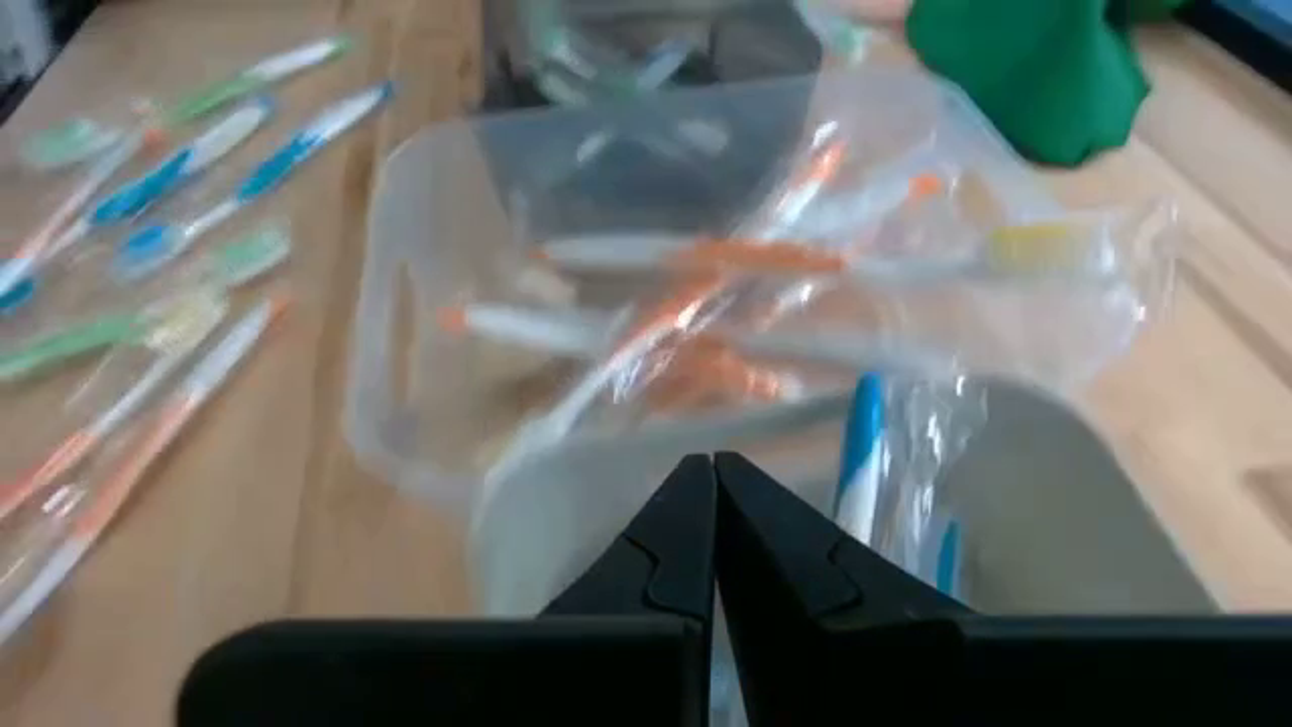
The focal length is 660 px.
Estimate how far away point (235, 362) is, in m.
0.262
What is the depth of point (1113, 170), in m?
0.322
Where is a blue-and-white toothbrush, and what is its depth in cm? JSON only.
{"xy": [158, 243], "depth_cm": 30.1}
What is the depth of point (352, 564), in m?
0.212
